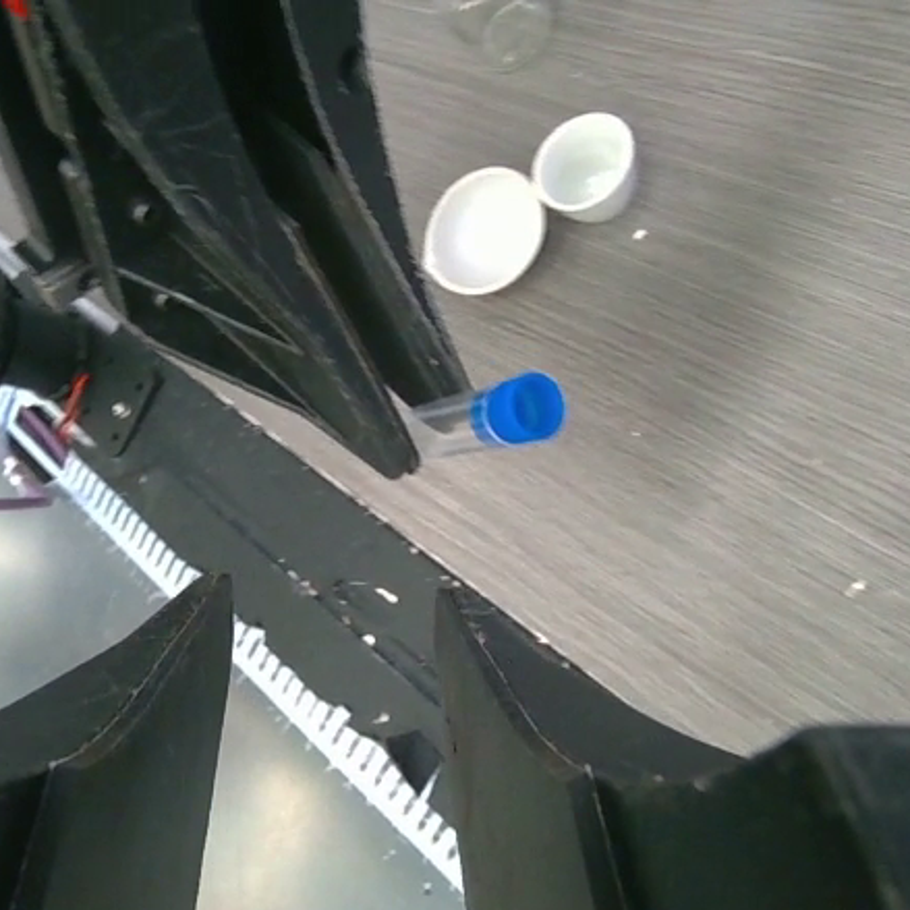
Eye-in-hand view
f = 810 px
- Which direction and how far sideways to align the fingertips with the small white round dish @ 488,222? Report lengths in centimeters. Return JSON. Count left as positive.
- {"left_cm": -7.5}
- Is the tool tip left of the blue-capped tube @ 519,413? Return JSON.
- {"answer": true}
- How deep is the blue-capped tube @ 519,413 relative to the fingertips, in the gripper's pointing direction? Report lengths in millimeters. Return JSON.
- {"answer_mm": 26}
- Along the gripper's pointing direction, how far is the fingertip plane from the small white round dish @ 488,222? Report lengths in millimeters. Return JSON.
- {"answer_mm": 293}
